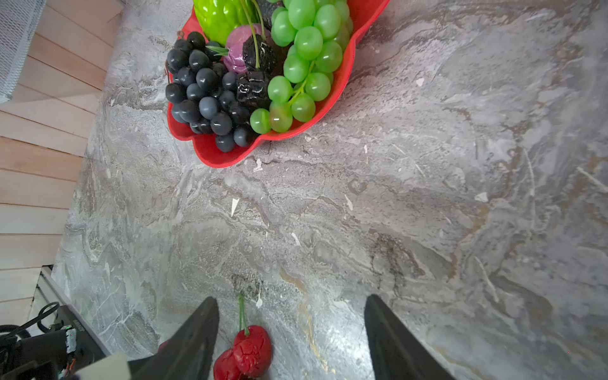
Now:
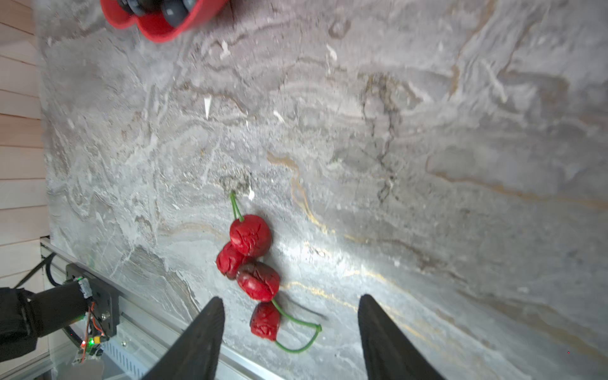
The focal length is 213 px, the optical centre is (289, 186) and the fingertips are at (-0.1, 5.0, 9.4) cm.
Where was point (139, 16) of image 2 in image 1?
[195, 133]
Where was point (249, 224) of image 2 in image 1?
[253, 340]
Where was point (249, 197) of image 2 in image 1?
[256, 304]
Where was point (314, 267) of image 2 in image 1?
out of view
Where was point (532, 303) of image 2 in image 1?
out of view
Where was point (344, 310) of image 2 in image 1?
out of view
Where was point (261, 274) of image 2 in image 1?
out of view
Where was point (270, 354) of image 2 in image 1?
out of view
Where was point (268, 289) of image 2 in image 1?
out of view
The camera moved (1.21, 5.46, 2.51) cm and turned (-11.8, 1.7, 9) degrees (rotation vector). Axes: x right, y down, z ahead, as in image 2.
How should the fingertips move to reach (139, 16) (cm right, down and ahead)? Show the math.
In image 1: (195, 133)
Lens distortion: small
Corrected for the turn = (195, 133) rotated by (11.8, -1.7, -9) degrees = (169, 100)
Disparity in y = 100 − 16 = 84 px
Pixels from centre = 100 − 186 = -86 px
Depth = (focal length × move down − pixels from centre × move ahead) ÷ disparity = (213 × 5.46 − (-86) × 2.51) ÷ 84 = (1162.98 − (-215.86)) ÷ 84 = 1378.84 ÷ 84 = 16.4 cm
Right of the camera ≈ -11.6 cm
Down from the camera ≈ -12.4 cm
From the fingertips = (right, down, depth) − fingertips = (-11.6, -12.4, 16.4) − (-0.1, 5.0, 9.4) = (-11.5, -17.4, 7.0) cm
Between the fingers? no
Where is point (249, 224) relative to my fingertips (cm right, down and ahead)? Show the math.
In image 1: (253, 340)
Lens distortion: small, but non-square pixels can throw off triangulation
Depth by eye ≈ 16.5 cm
Right of the camera ≈ -3.1 cm
Down from the camera ≈ 2.7 cm
From the fingertips = (right, down, depth) − fingertips = (-3.1, 2.7, 16.5) − (-0.1, 5.0, 9.4) = (-3.0, -2.3, 7.1) cm
Between the fingers? no
